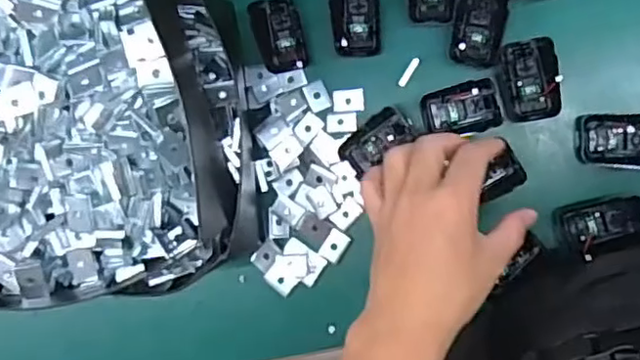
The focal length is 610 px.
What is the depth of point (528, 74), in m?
0.513
